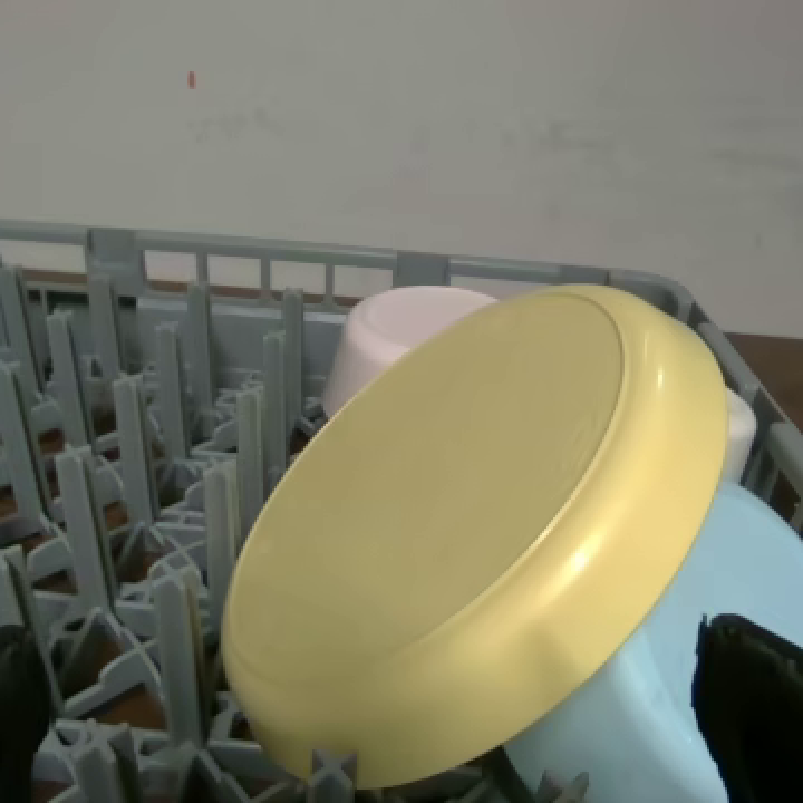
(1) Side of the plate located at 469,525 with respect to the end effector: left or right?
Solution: right
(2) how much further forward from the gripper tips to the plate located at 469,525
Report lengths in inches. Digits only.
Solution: 3.2
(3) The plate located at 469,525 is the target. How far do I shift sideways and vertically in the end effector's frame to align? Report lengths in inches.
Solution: right by 1.1; down by 1.4
